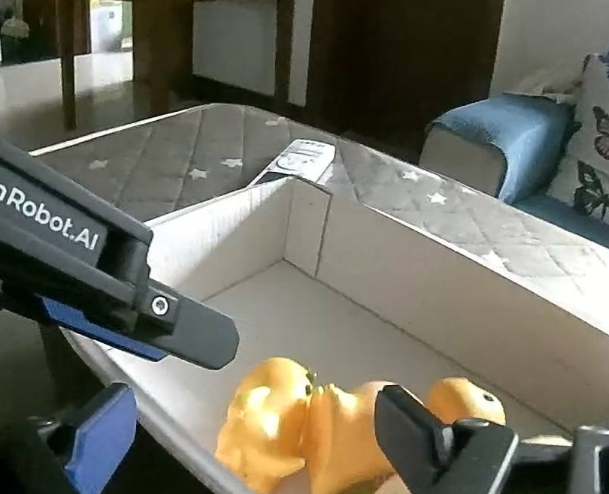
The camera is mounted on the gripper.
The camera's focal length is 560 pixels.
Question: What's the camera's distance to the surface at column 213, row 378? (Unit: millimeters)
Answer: About 298 mm.

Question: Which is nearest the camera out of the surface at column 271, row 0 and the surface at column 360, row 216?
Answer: The surface at column 360, row 216.

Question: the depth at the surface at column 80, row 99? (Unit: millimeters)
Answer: About 3044 mm.

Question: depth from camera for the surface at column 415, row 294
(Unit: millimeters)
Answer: About 331 mm.

